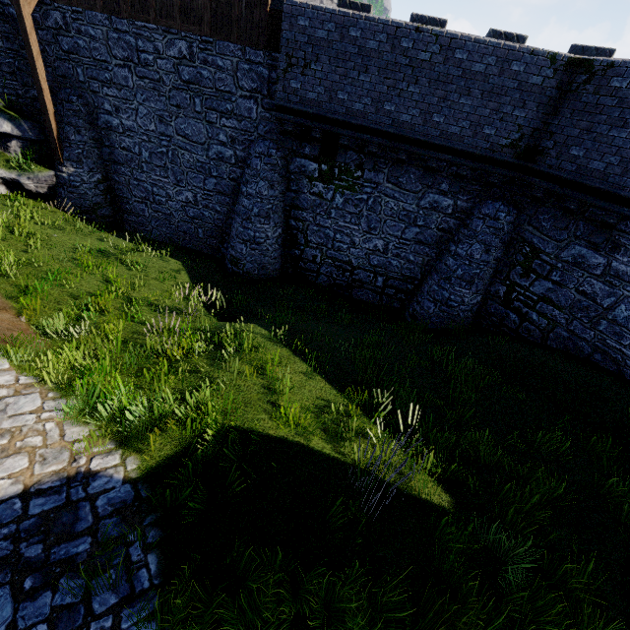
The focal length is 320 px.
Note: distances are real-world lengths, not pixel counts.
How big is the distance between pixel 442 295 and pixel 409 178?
426 centimetres

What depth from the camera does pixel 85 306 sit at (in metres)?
8.43

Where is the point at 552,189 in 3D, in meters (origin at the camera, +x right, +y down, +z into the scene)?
(6.82, -3.60, 9.04)

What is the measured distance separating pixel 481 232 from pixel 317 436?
8749 millimetres

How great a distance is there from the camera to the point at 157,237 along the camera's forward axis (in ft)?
50.2

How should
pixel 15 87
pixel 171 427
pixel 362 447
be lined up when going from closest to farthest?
pixel 171 427 < pixel 362 447 < pixel 15 87

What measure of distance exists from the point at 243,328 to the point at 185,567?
5.76 metres

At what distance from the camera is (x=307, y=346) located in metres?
8.70

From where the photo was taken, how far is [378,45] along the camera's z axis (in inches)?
354

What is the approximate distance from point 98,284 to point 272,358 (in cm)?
635

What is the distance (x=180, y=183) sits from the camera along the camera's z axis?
13453 mm

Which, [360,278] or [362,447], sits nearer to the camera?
[362,447]

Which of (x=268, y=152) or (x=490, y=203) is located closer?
(x=490, y=203)

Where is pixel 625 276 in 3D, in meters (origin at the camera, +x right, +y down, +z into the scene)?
(8.19, -1.03, 8.30)

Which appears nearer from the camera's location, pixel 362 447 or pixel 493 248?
pixel 362 447

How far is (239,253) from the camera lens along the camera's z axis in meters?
12.6

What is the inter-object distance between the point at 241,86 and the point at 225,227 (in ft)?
17.1

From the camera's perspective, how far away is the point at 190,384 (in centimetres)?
558

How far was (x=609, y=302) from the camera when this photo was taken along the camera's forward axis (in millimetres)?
8664

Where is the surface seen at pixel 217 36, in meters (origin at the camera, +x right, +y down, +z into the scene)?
(-3.21, -9.10, 10.31)

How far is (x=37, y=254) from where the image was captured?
9.46m

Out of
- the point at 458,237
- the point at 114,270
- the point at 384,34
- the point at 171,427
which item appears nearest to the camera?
the point at 171,427

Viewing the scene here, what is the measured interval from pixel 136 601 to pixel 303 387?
4118mm
